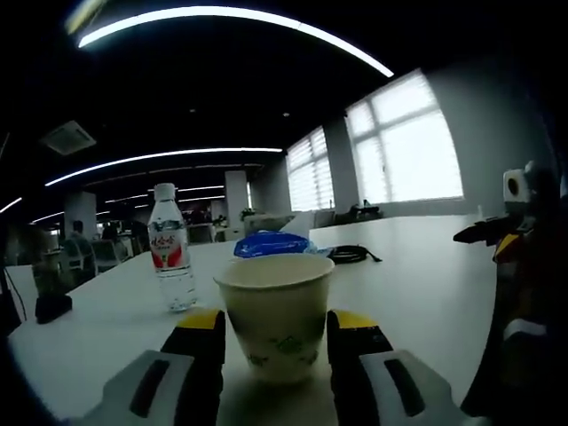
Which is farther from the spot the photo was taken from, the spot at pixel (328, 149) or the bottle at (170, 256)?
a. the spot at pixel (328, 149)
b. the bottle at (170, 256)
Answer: a. the spot at pixel (328, 149)
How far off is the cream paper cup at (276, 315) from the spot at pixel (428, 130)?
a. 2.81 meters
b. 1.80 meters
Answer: a. 2.81 meters
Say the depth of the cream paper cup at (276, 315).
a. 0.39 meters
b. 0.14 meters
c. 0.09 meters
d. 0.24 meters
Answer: c. 0.09 meters
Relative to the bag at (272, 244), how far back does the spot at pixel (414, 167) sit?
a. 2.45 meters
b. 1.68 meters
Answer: b. 1.68 meters
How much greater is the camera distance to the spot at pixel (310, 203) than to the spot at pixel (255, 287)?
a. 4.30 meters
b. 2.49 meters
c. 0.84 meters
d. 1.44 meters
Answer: a. 4.30 meters
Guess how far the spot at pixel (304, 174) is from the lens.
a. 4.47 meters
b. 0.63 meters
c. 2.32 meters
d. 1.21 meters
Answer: a. 4.47 meters
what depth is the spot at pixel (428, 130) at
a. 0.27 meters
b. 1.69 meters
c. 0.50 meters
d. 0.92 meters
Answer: b. 1.69 meters
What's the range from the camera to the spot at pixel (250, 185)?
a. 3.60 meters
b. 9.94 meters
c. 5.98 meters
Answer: c. 5.98 meters
